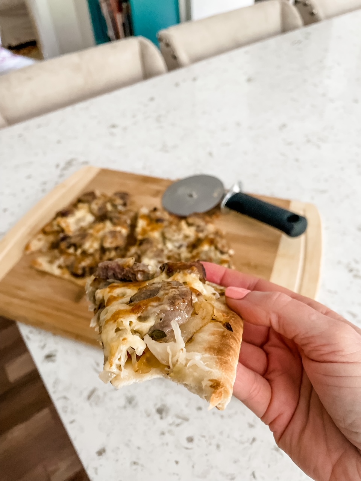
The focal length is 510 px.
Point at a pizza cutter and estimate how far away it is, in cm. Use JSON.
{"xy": [232, 199], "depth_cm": 64.4}
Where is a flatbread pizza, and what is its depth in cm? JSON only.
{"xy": [122, 237], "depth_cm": 62.8}
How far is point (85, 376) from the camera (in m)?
0.513
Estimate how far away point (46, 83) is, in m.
0.908
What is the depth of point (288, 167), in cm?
74.8
